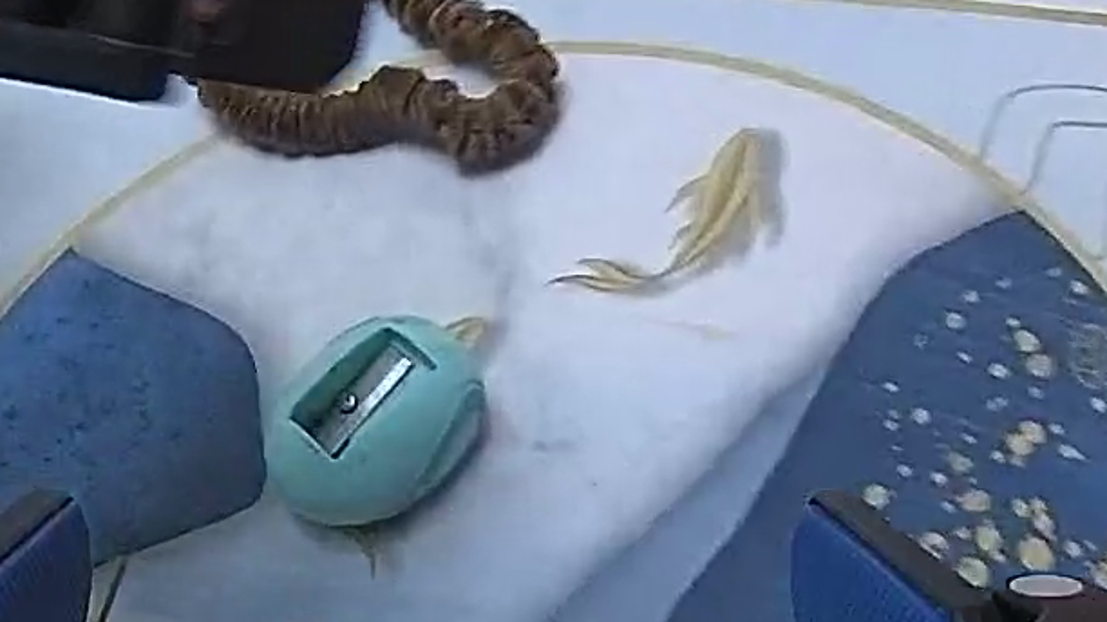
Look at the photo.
Input: Is the teal pencil sharpener at (380, 416) narrower than a width of 2 cm? Answer yes or no.
Output: No
Input: For horizontal centring in the photo, must the teal pencil sharpener at (380, 416) travel left or right?
Output: right
